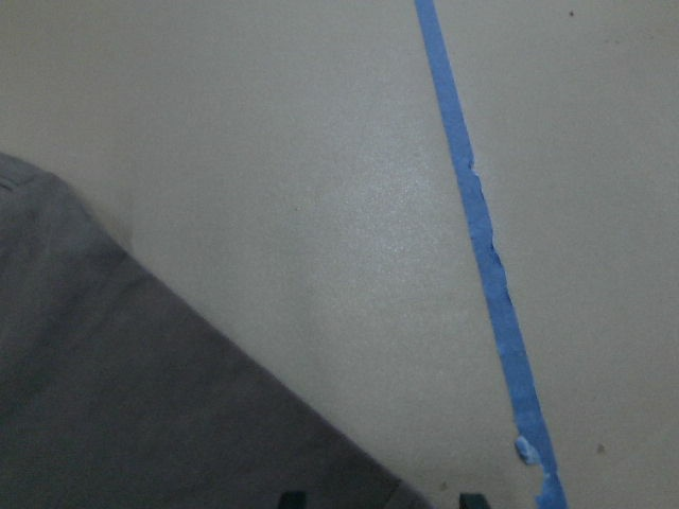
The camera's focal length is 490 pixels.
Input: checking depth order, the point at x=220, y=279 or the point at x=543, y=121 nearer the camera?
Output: Of the point at x=220, y=279 and the point at x=543, y=121, the one in front from the camera's view is the point at x=220, y=279.
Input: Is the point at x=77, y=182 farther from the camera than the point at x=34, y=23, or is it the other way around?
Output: Checking the point at x=77, y=182 against the point at x=34, y=23, the farther from the camera turns out to be the point at x=34, y=23.
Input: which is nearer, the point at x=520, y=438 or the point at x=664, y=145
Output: Of the two, the point at x=520, y=438 and the point at x=664, y=145, the one nearest the camera is the point at x=520, y=438.
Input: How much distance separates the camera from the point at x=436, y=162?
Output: The depth of the point at x=436, y=162 is 22 centimetres.
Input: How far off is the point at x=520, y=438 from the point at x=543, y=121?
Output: In the real scene, the point at x=543, y=121 and the point at x=520, y=438 are separated by 14 centimetres, point to point.
